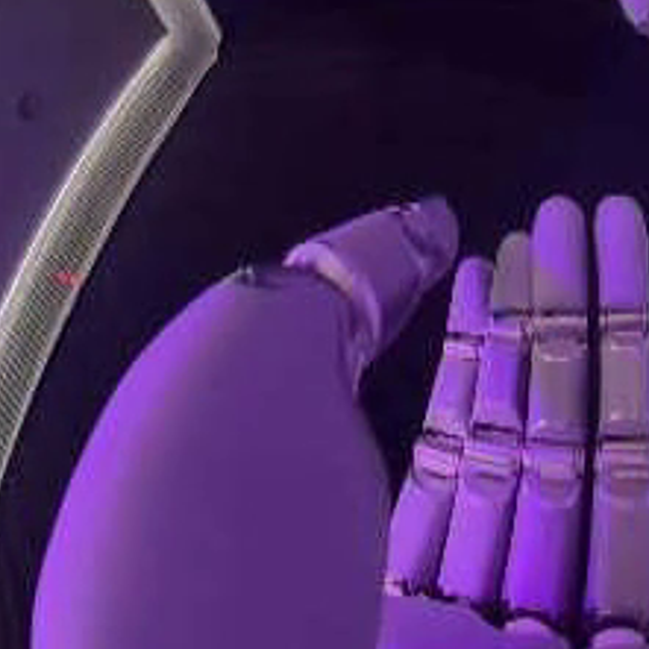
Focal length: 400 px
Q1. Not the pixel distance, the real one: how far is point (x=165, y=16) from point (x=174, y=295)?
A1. around 1.04 m

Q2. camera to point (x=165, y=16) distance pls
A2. around 1.40 m

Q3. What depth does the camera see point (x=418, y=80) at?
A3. around 0.90 m

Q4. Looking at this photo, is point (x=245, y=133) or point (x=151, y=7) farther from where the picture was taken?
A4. point (x=151, y=7)

